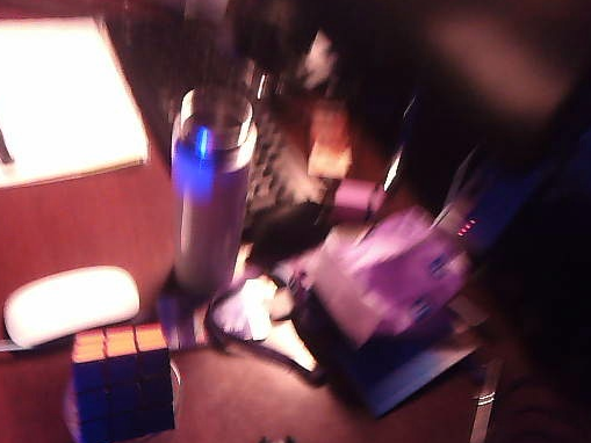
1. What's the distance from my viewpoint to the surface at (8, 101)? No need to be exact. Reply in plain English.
It's roughly 28 in from the lens.
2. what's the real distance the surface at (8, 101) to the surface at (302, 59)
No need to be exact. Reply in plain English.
About 16 in.
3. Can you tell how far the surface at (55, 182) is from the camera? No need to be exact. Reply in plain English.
25 in, roughly.
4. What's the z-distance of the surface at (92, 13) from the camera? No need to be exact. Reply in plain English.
Somewhere near 35 in.
